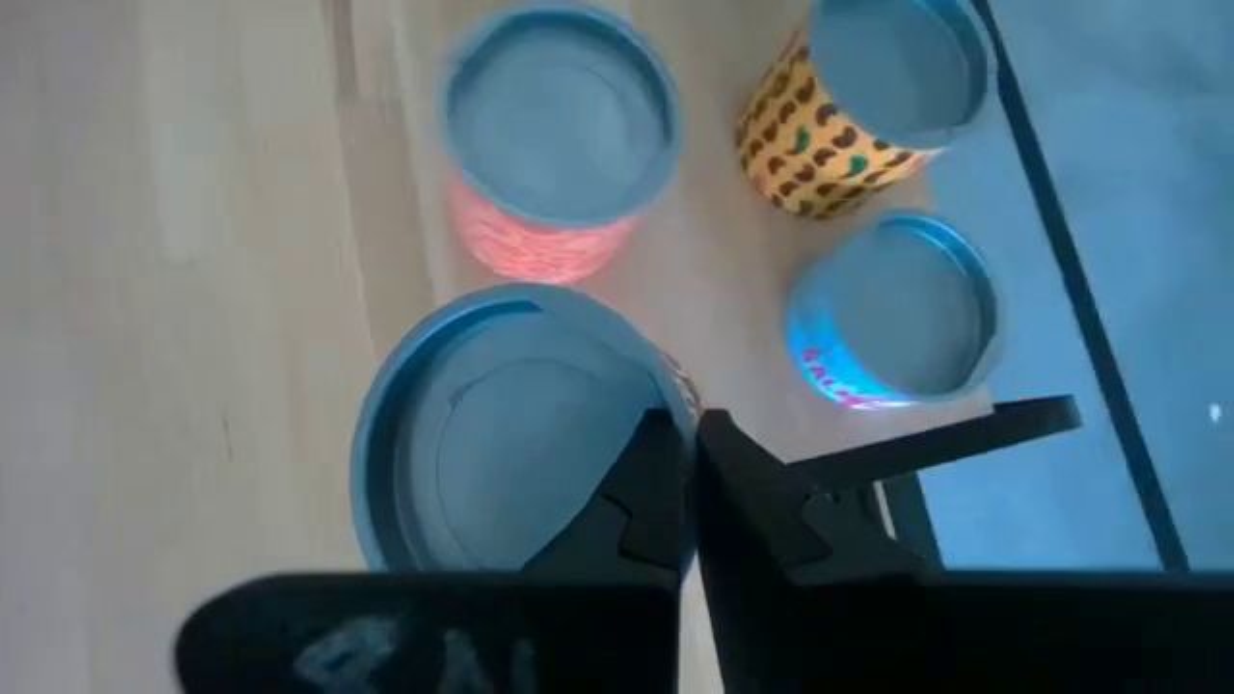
To grasp the blue can at <893, 319>, what opening width is needed (meters)? Use a full sentence.
=> From the image, the width of the blue can at <893, 319> is estimated at 0.07 meters.
I want to know how far the blue can at <893, 319> is from the camera. [meters] Use a full sentence.
=> The scene depth at the blue can at <893, 319> is 0.20 meters.
